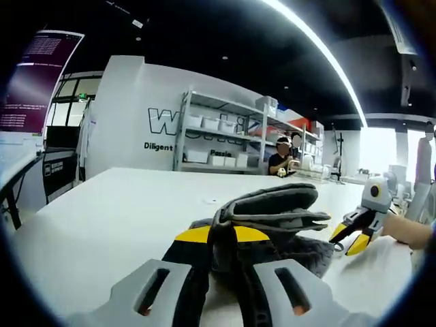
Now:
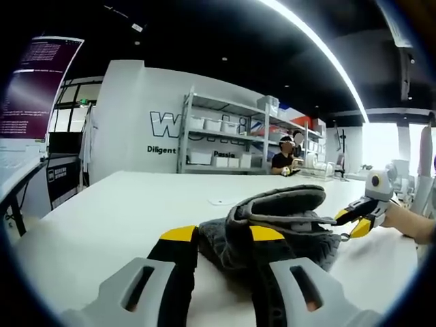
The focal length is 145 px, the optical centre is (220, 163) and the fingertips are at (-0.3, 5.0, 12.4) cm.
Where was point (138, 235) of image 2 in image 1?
[137, 232]
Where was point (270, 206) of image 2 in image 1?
[255, 206]
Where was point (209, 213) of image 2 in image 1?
[202, 212]
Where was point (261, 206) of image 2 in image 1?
[245, 206]
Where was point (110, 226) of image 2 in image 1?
[104, 221]
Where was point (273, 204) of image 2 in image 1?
[258, 204]
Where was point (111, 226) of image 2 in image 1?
[105, 221]
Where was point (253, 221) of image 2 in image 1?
[236, 221]
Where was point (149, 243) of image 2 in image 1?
[150, 242]
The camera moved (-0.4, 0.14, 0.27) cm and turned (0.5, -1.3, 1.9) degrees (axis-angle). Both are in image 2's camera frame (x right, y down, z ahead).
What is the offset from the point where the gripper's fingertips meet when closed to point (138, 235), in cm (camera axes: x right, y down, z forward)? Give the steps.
Match in image 1: (137, 232)
Lens distortion: too large to triangulate
Depth ≈ 20.7 cm
Right of the camera ≈ -14.8 cm
Down from the camera ≈ 13.1 cm
Offset = (right, down, depth) − fingertips = (-14.8, 13.1, 20.7) − (-0.3, 5.0, 12.4) = (-14.5, 8.1, 8.3) cm
Between the fingers? no
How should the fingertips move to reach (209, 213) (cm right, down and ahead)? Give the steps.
Match in image 1: (202, 212)
Lens distortion: small
Without the rotation = (202, 212) rotated by (-0.5, 1.3, -1.9) degrees = (207, 214)
Disparity in x = 207 − 209 = -2 px, too small to triangulate
Depth ≈ 36.2 cm
Right of the camera ≈ -2.8 cm
Down from the camera ≈ 13.2 cm
Offset = (right, down, depth) − fingertips = (-2.8, 13.2, 36.2) − (-0.3, 5.0, 12.4) = (-2.5, 8.2, 23.8) cm
Between the fingers? no
